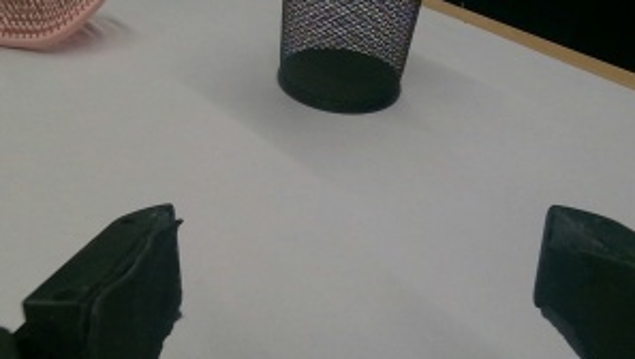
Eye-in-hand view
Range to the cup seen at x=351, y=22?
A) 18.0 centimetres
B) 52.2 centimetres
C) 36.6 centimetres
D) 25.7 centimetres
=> D
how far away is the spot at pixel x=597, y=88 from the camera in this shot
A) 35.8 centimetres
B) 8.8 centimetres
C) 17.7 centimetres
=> A
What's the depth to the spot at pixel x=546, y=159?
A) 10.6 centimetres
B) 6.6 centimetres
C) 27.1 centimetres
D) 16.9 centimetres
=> C
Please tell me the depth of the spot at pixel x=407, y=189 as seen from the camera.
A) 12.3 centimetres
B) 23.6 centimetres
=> B
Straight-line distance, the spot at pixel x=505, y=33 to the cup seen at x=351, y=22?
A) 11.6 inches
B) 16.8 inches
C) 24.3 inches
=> A
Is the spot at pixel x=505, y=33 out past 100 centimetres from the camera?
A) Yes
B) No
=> B
